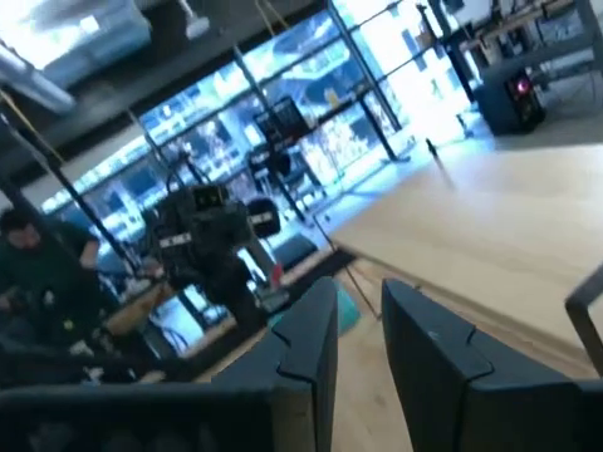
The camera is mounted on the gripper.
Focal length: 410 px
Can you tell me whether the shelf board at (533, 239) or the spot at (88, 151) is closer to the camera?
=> shelf board at (533, 239)
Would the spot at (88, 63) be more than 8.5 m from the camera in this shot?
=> No.
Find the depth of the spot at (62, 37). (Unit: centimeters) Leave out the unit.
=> 355.6
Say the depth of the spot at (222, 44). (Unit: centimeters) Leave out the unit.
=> 423.1
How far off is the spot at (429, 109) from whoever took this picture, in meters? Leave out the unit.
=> 4.557
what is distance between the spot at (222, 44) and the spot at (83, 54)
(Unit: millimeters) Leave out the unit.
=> 1284
